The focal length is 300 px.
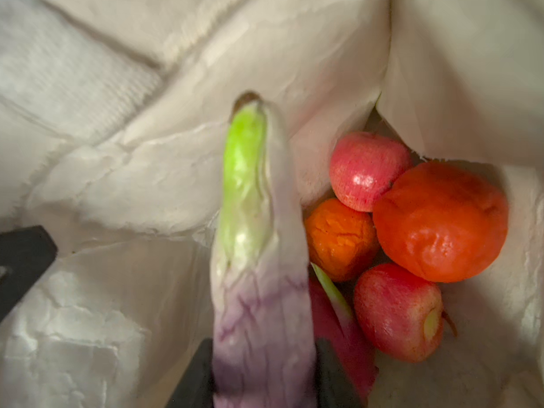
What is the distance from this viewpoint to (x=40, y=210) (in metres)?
0.12

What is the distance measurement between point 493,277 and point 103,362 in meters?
0.24

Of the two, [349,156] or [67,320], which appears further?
[349,156]

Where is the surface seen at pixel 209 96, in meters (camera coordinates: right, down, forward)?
(-0.019, -0.031, 0.090)

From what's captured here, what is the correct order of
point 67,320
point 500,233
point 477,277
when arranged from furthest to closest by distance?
point 477,277, point 500,233, point 67,320

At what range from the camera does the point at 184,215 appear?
17.7 cm

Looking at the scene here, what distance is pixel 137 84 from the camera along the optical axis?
0.242 feet

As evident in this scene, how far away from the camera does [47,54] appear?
2.52 inches

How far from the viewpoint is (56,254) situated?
0.14 meters

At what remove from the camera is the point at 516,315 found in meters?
0.20

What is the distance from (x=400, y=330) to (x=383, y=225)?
6.4cm

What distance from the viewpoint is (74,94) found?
0.07m

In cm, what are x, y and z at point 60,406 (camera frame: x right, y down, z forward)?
(-9.8, 8.7, 14.0)

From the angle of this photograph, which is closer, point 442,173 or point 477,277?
point 442,173

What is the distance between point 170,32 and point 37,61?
0.102 ft

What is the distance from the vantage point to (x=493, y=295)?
207mm

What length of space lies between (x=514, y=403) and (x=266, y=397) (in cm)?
19.0

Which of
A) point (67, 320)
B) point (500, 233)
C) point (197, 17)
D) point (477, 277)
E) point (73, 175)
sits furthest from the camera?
point (477, 277)

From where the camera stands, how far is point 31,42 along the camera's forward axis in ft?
0.20

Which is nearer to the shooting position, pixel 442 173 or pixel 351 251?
pixel 442 173

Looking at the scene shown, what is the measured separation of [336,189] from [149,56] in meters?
0.18

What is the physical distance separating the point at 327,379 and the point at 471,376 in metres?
0.19

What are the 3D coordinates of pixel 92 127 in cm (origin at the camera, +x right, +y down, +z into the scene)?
(-5.1, -2.1, 8.3)
